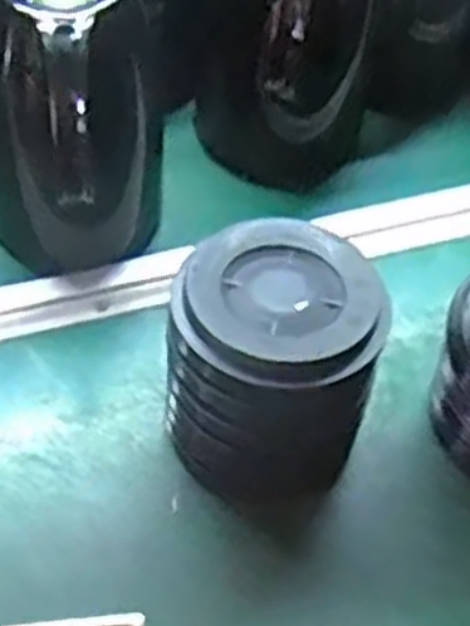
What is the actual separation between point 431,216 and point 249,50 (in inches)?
7.23

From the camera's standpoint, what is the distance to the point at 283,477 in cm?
61.1

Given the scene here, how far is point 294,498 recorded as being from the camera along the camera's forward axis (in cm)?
61.6

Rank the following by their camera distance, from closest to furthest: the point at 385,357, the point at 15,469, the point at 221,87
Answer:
the point at 15,469, the point at 385,357, the point at 221,87

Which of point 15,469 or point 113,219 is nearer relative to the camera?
point 15,469

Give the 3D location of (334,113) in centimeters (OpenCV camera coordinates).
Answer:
(7.3, -14.6, 78.2)

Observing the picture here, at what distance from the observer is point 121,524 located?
1.972 ft

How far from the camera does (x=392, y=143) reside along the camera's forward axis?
0.859m

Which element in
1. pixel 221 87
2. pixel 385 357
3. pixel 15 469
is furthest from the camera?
pixel 221 87

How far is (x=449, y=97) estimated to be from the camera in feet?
2.841

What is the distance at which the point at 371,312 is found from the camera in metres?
0.558

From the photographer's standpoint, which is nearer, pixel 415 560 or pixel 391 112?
pixel 415 560

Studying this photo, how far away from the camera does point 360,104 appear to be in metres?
0.802

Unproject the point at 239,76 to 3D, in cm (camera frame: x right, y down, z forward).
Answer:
(0.2, -17.6, 78.7)

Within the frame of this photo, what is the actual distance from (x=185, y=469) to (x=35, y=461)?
97 millimetres

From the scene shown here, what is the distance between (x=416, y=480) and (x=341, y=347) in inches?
6.34

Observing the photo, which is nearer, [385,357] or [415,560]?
[415,560]

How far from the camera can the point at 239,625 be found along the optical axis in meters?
0.579

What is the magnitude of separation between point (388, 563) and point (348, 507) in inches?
1.73

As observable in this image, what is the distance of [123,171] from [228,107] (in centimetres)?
13.8

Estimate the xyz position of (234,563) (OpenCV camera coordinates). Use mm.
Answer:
(0, 155, 597)

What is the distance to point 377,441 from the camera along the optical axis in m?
0.665

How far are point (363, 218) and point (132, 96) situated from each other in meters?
0.205
